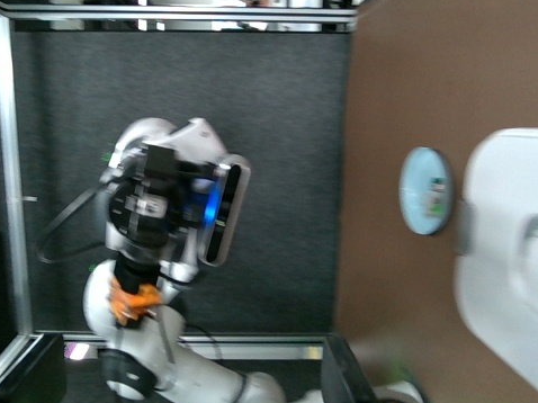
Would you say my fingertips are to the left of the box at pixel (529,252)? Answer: Yes.
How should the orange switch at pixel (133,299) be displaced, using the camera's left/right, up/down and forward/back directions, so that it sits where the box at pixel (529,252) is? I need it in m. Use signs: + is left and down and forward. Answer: (-0.404, -0.081, -0.144)
